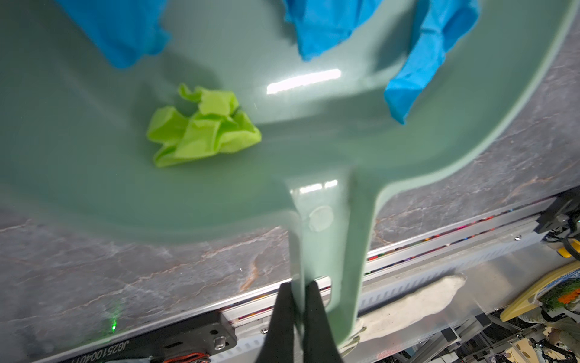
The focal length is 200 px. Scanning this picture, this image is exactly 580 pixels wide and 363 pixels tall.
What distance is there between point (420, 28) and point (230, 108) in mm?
64

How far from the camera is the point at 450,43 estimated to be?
0.220ft

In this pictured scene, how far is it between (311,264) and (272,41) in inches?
2.95

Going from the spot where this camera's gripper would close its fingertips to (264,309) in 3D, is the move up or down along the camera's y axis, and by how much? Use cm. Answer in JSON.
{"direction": "down", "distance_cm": 7.5}

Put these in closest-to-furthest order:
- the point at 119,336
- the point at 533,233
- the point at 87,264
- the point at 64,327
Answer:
the point at 87,264, the point at 64,327, the point at 119,336, the point at 533,233

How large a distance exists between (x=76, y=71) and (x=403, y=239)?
236 millimetres

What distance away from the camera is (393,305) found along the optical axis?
288 mm

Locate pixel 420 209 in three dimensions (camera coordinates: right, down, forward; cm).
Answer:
(10.9, 2.4, 17.6)

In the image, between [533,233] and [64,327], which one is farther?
[533,233]

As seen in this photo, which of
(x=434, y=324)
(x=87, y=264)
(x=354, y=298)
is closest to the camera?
(x=354, y=298)

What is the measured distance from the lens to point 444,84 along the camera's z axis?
0.254 ft

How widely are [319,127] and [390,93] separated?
2.7 cm

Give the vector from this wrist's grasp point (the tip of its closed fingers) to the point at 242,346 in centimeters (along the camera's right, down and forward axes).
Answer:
(-6.1, 13.6, 14.9)

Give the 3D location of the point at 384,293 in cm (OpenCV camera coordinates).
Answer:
(12.1, 14.2, 27.1)

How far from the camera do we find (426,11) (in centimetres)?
6.5

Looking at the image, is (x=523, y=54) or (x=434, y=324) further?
(x=434, y=324)

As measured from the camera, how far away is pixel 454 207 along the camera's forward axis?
7.47 inches

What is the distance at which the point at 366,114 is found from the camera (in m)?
0.08

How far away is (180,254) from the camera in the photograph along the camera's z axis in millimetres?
131

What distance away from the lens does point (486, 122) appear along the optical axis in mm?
68

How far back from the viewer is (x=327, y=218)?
7.3 cm

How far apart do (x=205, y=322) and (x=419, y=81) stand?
224mm

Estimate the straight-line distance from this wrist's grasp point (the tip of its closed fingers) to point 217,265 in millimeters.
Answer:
77

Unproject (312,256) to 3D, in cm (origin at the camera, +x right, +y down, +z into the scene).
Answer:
(0.7, 2.8, 7.9)

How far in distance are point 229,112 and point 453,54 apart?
83 mm

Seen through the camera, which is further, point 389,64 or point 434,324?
point 434,324

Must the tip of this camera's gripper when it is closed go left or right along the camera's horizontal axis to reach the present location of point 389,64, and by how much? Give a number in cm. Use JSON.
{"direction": "right", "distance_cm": 3.6}
